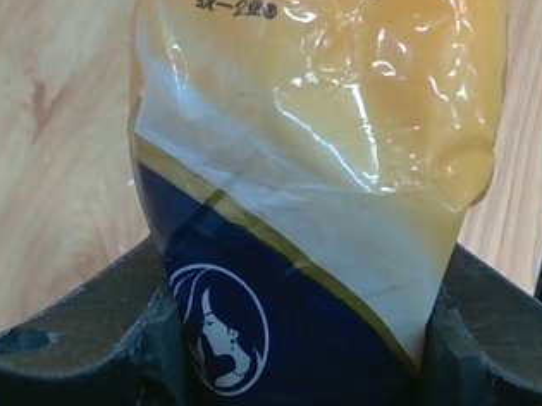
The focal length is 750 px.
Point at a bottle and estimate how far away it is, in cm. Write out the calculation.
Position in the image: (322, 9)
Edge pixels: (132, 98), (500, 105)
Span in pixels = sqrt((500 - 132)^2 + (105 - 98)^2) = 368 px
Actual span ≈ 4.2 cm
Depth = focal length * actual span / span in pixels = 750 * 4.2 / 368 = 8.6 cm
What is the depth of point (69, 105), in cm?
28.1
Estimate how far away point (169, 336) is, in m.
0.076
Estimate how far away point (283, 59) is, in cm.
7.8
